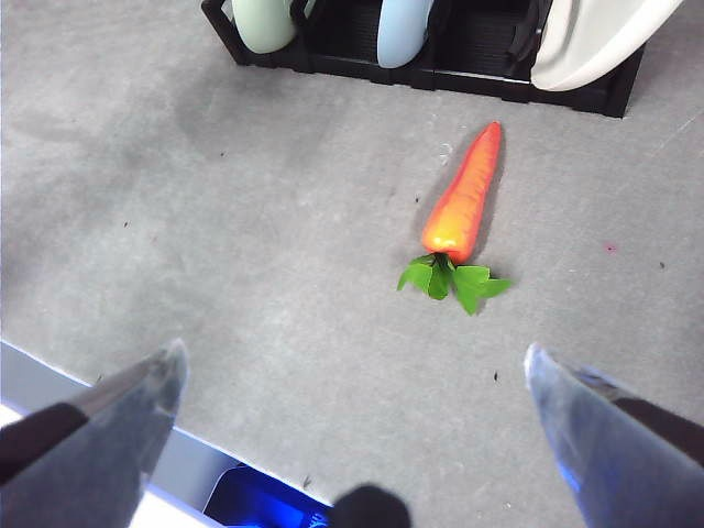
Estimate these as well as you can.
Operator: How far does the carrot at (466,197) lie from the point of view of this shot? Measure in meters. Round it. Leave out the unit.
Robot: 0.40
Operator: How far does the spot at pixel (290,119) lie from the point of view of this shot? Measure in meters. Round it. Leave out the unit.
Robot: 0.51
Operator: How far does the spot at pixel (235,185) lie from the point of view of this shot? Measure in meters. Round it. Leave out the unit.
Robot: 0.50
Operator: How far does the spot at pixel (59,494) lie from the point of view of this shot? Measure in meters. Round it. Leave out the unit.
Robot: 0.08
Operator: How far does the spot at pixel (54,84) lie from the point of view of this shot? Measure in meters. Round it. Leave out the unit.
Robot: 0.62
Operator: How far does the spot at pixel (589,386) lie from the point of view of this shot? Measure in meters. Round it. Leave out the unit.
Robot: 0.11
